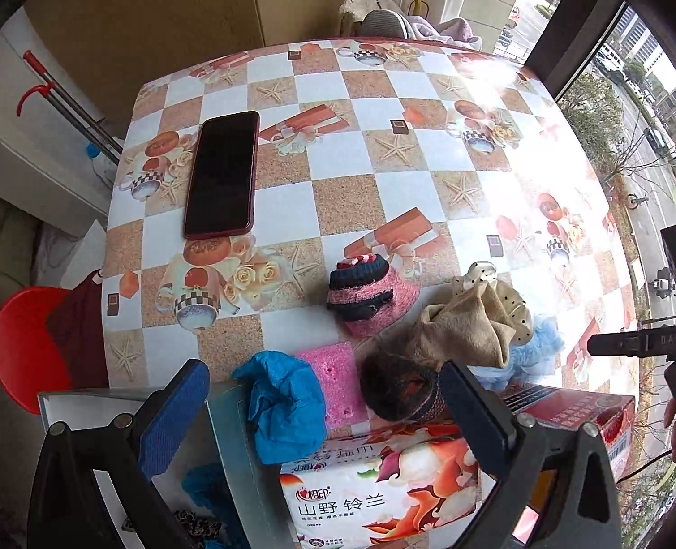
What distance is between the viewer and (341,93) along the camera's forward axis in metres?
0.308

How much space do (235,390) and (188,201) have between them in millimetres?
200

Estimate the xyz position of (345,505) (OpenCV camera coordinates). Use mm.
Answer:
(8, 167, 148)

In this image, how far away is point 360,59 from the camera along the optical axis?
324 millimetres

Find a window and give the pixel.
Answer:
(635, 89)

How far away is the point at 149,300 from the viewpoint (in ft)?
0.782

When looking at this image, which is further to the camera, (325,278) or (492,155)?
(492,155)

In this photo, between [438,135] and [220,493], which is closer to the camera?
[220,493]

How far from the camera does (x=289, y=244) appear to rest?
259 millimetres

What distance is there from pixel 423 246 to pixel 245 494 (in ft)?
0.858

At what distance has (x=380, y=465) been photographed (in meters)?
0.160

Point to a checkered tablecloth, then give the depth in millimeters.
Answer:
(340, 192), 274 millimeters

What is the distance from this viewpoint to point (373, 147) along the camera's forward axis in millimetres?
289

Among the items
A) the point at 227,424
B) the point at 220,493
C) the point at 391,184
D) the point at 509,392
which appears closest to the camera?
the point at 227,424

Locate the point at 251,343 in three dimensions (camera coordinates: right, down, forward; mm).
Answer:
(-78, 63, 237)

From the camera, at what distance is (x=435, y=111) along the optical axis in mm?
310

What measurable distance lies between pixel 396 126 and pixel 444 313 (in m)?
0.239

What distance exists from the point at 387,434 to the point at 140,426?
0.669ft

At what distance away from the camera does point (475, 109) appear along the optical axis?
319mm
